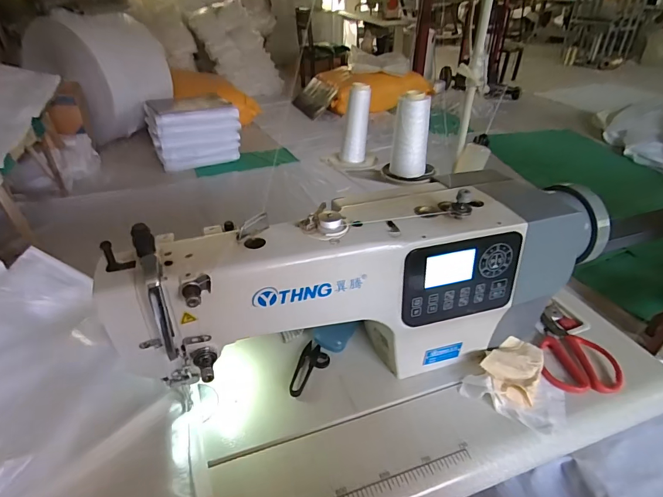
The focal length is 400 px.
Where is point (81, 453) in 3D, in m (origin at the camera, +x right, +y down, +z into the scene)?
(-0.267, 0.219, 0.423)

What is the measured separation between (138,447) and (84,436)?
58 mm

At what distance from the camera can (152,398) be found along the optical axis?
499mm

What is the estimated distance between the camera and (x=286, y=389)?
527 millimetres

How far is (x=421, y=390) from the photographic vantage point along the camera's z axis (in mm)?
537

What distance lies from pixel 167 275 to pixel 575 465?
735mm

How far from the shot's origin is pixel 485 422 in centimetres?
49.6

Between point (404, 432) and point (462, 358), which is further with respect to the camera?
point (462, 358)

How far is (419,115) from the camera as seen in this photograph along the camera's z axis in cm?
79.5

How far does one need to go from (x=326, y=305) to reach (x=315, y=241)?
2.80 inches

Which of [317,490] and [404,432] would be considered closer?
[317,490]

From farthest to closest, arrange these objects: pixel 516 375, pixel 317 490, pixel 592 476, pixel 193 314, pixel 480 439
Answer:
1. pixel 592 476
2. pixel 516 375
3. pixel 480 439
4. pixel 317 490
5. pixel 193 314

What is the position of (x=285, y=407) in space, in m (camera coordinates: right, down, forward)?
(-0.058, 0.203, 0.508)

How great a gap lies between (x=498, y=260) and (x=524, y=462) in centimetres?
24.0

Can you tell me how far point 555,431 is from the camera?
0.490 m

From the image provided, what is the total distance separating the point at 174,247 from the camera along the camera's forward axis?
1.321 ft

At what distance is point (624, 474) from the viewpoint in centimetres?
64.1

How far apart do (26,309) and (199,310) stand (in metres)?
0.351

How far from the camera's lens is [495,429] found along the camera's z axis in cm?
49.2

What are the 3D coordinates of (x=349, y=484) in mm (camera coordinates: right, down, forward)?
(20, 257, 435)

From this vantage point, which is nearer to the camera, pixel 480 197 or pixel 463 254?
pixel 463 254

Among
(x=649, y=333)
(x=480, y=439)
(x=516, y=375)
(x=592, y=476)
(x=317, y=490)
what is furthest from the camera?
(x=649, y=333)

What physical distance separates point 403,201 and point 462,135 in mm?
385
